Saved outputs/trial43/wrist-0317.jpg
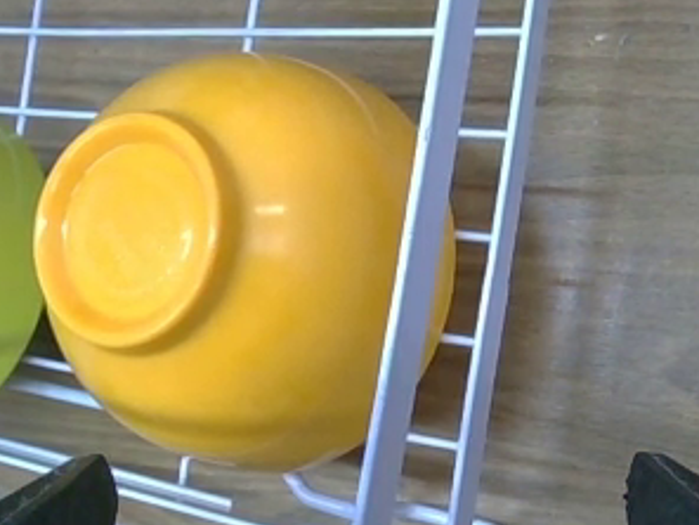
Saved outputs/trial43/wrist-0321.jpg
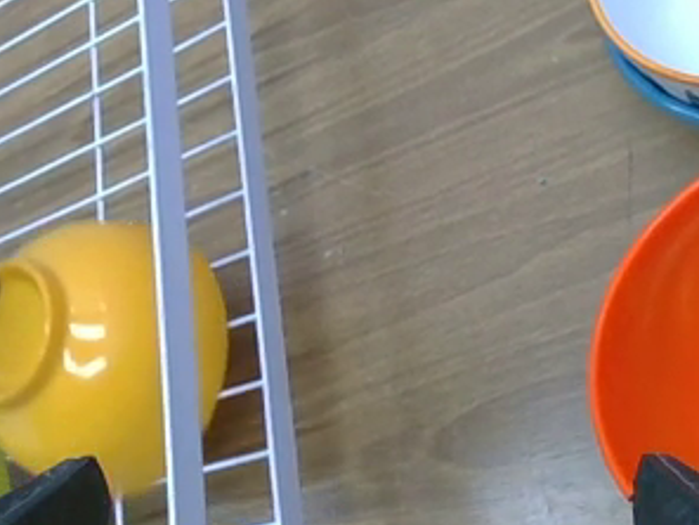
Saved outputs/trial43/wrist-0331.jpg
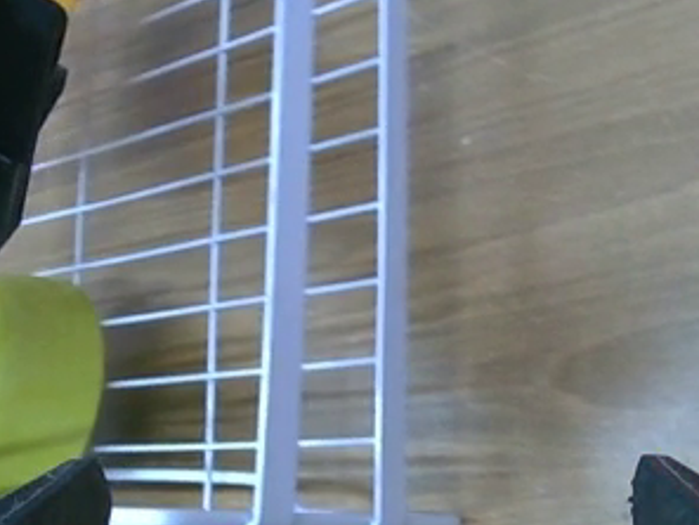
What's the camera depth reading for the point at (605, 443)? About 29.4 centimetres.
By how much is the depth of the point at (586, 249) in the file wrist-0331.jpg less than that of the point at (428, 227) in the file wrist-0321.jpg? 6.1 centimetres.
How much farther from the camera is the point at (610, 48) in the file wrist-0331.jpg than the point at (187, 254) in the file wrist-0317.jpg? 12.6 centimetres.
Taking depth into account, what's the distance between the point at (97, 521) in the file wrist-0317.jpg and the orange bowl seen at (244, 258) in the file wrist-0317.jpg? About 7.1 centimetres.
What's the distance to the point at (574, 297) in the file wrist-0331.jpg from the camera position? About 31.2 centimetres.
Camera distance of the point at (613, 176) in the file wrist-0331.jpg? About 31.4 centimetres.
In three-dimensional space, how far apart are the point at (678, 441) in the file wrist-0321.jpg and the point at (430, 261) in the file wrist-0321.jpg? About 15.6 centimetres.
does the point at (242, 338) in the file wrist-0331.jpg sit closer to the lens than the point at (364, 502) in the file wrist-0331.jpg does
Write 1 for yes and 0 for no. 0
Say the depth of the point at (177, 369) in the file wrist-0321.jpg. About 28.9 centimetres.
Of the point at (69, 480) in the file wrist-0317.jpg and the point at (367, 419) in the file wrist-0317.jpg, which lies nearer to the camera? The point at (69, 480) in the file wrist-0317.jpg.
